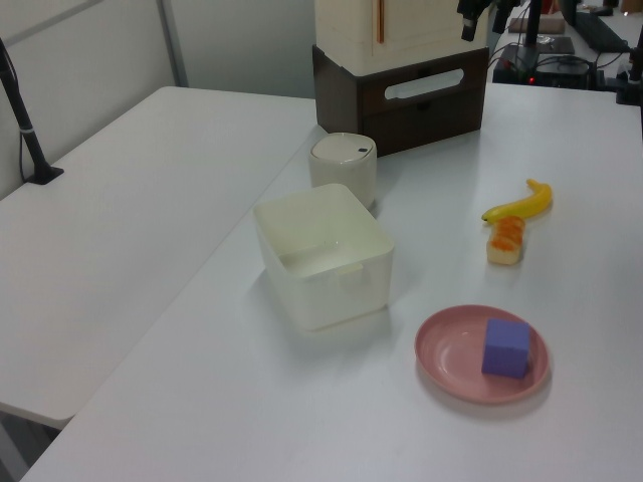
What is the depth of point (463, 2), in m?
1.016
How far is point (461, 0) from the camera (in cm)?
101.2
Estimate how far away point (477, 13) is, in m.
1.024
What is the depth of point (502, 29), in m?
1.101
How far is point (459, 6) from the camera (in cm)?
101.7
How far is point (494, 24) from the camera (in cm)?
111.0
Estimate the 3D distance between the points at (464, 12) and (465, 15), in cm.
0.5
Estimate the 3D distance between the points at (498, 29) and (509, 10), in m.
0.037
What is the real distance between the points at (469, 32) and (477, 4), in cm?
4.6
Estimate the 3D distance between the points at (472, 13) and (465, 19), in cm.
2.3
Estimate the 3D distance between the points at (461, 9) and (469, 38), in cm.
5.4
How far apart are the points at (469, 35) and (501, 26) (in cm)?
9.4
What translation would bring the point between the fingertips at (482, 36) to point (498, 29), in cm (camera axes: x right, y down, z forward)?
3.4, -1.9, 2.0
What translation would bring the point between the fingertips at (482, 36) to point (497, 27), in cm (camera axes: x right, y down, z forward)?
3.2, -2.3, 2.0
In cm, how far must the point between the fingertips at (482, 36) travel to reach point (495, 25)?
4.5
